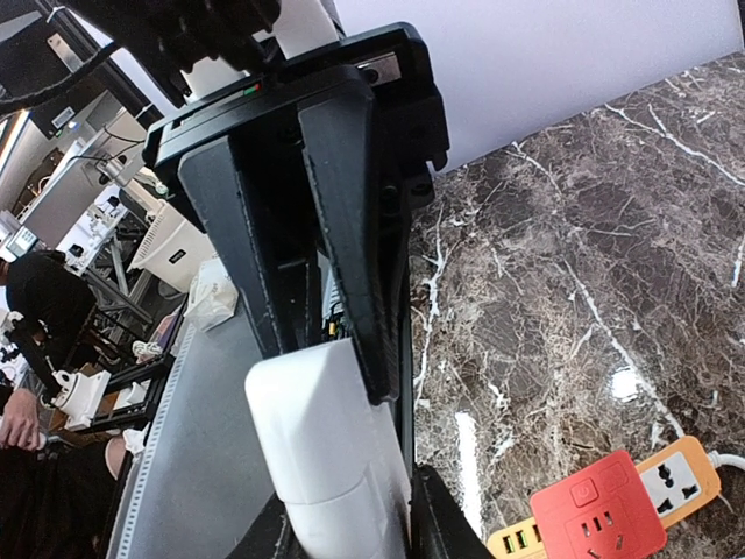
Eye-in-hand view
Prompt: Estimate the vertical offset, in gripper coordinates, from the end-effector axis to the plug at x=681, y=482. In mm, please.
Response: Down: 99 mm.

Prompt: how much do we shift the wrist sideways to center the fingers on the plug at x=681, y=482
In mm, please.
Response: Right: 199 mm.

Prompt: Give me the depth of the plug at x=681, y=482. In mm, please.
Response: 171 mm.

